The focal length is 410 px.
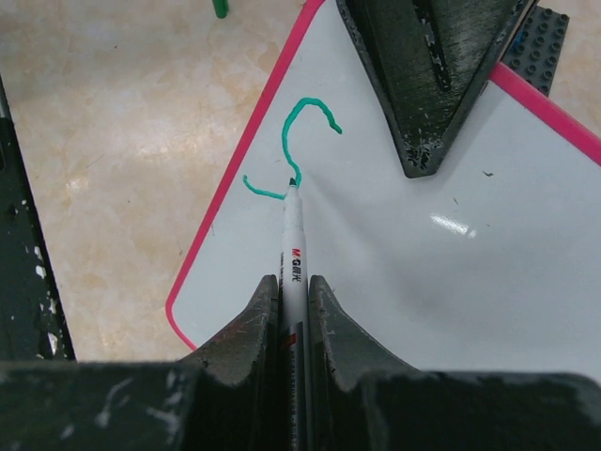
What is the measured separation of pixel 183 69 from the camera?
0.38 m

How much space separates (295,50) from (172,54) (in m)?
0.26

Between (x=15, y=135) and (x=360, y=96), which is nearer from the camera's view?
(x=360, y=96)

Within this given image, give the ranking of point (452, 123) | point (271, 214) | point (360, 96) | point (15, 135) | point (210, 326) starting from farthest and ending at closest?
point (15, 135) → point (210, 326) → point (271, 214) → point (360, 96) → point (452, 123)

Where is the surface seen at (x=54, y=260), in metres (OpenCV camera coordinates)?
(-0.210, 0.030, 0.350)

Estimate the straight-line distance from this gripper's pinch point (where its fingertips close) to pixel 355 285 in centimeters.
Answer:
6.9

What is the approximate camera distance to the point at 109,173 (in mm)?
364

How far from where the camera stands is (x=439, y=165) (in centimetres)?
15.4

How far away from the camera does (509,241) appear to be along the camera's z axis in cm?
16.0

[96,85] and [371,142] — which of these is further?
[96,85]

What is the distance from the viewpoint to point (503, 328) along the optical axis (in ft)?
0.58

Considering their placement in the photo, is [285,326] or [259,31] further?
[259,31]

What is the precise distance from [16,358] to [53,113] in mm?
215

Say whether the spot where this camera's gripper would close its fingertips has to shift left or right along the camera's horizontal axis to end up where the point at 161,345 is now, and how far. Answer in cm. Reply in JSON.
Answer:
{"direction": "left", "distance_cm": 11.5}

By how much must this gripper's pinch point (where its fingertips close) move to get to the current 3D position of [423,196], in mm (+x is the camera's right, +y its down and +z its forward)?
(53, -34, 23)

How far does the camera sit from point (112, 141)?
1.212 ft

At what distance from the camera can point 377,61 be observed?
145 millimetres

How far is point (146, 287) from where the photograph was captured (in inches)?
13.70

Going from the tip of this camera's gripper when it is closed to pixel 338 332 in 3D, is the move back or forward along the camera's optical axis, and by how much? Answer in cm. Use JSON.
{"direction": "back", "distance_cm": 6.0}

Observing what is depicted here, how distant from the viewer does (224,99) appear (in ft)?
1.24

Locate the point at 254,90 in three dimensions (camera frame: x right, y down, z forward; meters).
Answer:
(-0.043, -0.126, 0.380)

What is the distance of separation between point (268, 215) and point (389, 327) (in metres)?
0.09

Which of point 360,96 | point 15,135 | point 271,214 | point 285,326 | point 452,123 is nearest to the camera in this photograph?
point 285,326

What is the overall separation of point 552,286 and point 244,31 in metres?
0.35

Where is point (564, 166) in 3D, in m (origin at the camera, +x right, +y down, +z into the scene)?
(0.093, -0.021, 0.139)

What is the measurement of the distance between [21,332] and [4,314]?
2.1cm

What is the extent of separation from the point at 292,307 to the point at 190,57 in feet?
1.13
